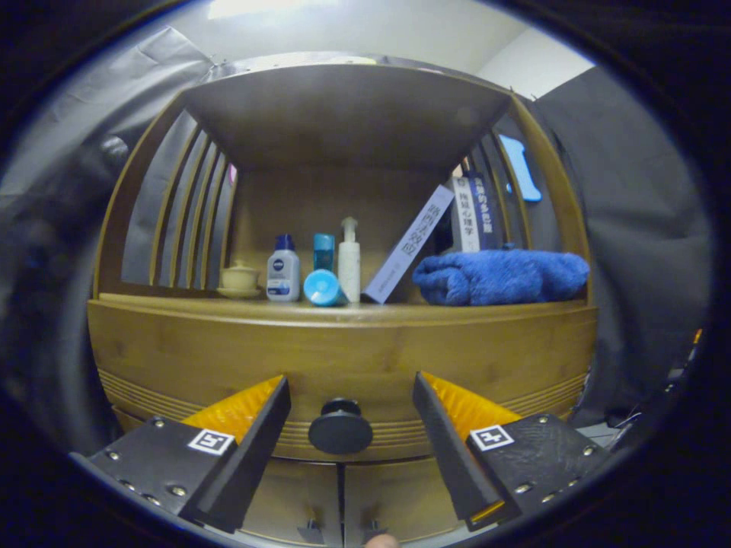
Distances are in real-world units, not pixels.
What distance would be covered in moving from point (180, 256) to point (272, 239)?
0.773 feet

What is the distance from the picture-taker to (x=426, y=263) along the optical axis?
330mm

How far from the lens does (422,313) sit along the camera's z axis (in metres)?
0.17

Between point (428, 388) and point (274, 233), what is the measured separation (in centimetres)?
50.5

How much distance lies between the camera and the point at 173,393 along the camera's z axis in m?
0.14

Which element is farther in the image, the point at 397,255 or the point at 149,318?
the point at 397,255

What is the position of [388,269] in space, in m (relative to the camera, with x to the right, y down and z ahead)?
(0.034, -0.007, 0.369)

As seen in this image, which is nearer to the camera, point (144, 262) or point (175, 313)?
point (175, 313)

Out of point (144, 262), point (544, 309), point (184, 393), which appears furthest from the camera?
point (144, 262)

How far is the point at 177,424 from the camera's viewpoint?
6.0 centimetres

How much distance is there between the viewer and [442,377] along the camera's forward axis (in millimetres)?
160

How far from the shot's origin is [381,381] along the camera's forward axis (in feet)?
0.51

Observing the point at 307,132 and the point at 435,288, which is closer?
the point at 435,288

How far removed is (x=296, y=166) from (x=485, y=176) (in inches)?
16.91

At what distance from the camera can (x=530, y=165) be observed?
26.86 inches

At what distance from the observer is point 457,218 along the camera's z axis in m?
0.39

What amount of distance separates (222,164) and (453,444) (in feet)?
2.02

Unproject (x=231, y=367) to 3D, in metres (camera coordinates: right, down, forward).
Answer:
(-0.096, 0.076, 0.147)

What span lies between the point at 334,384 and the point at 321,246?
0.34 metres

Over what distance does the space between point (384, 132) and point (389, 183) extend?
0.564ft

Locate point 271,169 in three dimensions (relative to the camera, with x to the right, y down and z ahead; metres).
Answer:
(-0.232, -0.305, 0.544)

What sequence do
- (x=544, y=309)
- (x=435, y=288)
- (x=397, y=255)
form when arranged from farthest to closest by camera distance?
(x=397, y=255) → (x=435, y=288) → (x=544, y=309)

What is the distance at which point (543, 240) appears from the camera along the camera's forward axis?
64.7 cm
